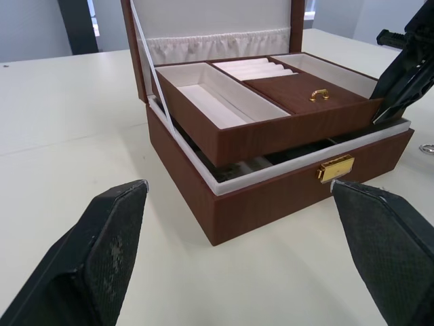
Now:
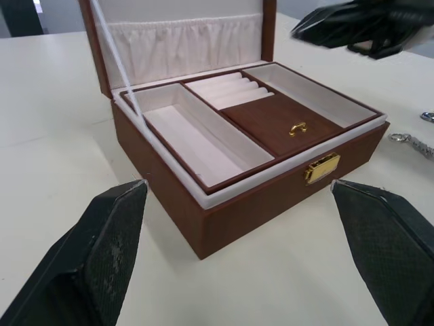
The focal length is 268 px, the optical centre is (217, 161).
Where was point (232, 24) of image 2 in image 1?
[259, 38]
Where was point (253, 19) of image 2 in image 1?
[280, 33]
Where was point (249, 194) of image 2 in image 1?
[258, 186]
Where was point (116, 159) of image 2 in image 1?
[148, 157]
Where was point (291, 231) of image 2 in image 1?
[304, 229]
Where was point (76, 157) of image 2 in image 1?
[114, 153]
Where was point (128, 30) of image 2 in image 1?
[164, 44]
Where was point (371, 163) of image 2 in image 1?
[396, 171]
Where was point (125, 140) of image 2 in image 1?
[156, 139]
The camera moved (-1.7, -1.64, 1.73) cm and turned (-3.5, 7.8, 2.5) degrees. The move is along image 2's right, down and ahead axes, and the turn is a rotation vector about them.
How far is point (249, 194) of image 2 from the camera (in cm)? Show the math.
Match in image 1: (258, 186)
Lens distortion: small
With the camera's turn undone = (258, 186) rotated by (3.5, -7.8, -2.5) degrees = (222, 168)
Disparity in x = 222 - 249 = -27 px
Pixels from centre = 222 - 217 = 5 px
Depth = (focal length * move right - pixels from centre * move ahead) / disparity = (268 * (-1.7) - 5 * 1.73) / (-27) = (-455.6 - 8.65) / (-27) = -464.25 / (-27) = 17.2 cm
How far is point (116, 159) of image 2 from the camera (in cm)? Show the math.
Match in image 1: (148, 157)
Lens distortion: small
With the camera's turn undone = (148, 157) rotated by (3.5, -7.8, -2.5) degrees = (107, 144)
Disparity in y = 144 - 159 = -15 px
Pixels from centre = 144 - 161 = -17 px
Depth = (focal length * move down - pixels from centre * move ahead) / disparity = (268 * (-1.64) - (-17) * 1.73) / (-15) = (-439.52 - (-29.41)) / (-15) = -410.11 / (-15) = 27.3 cm
